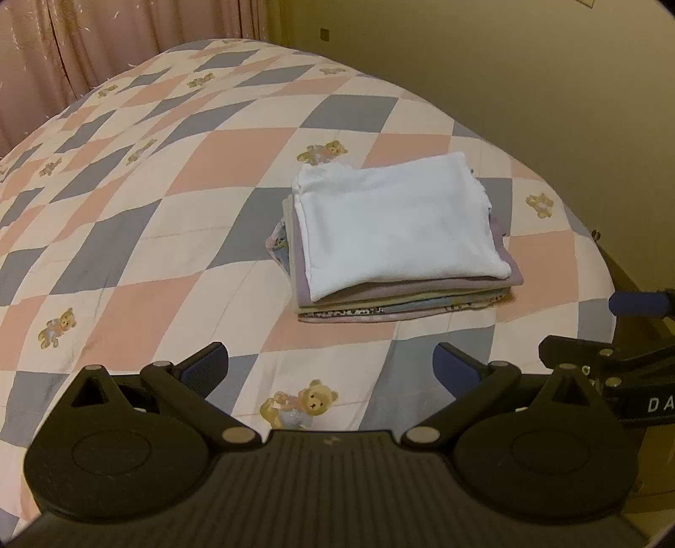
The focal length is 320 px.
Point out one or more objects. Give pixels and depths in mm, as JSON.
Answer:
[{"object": "yellow wall", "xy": [526, 64], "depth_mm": 911}, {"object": "white garment", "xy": [396, 223], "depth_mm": 338}, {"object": "checked quilt", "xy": [169, 210], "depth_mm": 395}]

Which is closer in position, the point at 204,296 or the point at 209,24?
the point at 204,296

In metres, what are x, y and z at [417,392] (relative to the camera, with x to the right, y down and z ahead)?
(0.086, 0.126, 0.295)

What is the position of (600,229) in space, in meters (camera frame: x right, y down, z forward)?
(1.256, -0.189, 1.065)

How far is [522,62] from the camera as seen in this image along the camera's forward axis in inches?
36.24

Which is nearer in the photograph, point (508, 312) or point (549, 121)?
point (508, 312)

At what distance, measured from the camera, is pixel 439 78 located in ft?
4.240

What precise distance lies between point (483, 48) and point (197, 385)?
1.536 meters

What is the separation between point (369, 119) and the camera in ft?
1.733

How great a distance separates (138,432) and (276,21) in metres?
2.202

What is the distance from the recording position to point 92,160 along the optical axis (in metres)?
0.519

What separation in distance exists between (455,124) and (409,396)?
53.7cm

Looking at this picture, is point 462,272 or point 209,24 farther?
point 209,24

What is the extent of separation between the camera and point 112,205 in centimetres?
40.6

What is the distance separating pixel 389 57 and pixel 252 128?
4.571 feet

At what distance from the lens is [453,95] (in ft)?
4.287

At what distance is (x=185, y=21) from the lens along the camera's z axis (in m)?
1.154

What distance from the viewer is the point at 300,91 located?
56.7 cm
